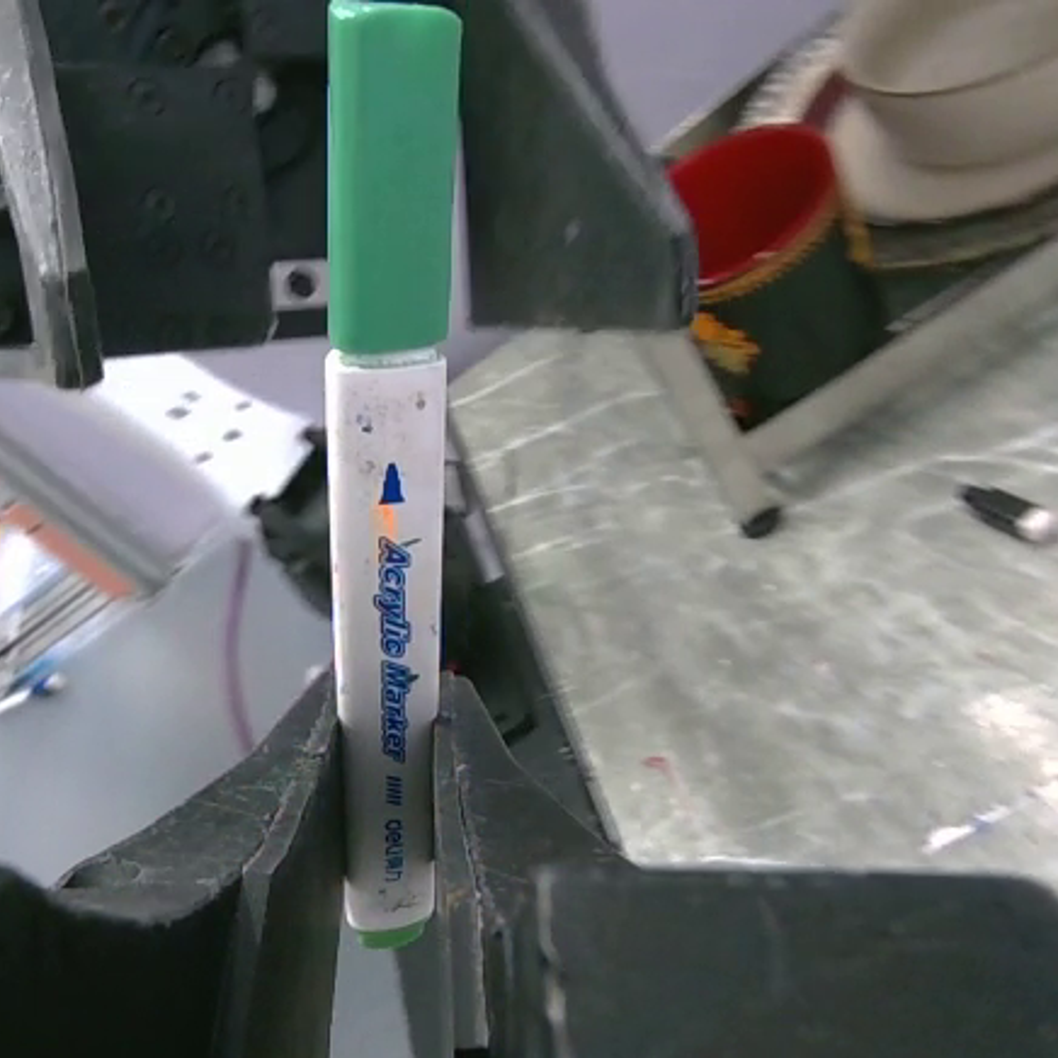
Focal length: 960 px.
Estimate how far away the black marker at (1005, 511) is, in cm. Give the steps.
Physical size ≈ 4.2 cm
Endpoints: (962, 490), (1054, 536)
Size in pixels = sqrt((1054 - 962)^2 + (536 - 490)^2) = 103 px
Distance = focal length * physical size / size in pixels = 960 * 4.2 / 103 = 39.1 cm
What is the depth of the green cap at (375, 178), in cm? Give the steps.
Physical size ≈ 1.2 cm
Endpoints: (328, 178), (454, 178)
Size in pixels = 454 - 328 = 126 px
Distance = focal length * physical size / size in pixels = 960 * 1.2 / 126 = 9.1 cm
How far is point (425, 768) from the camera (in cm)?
12.4
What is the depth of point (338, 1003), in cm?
46.5
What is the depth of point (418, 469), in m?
0.11
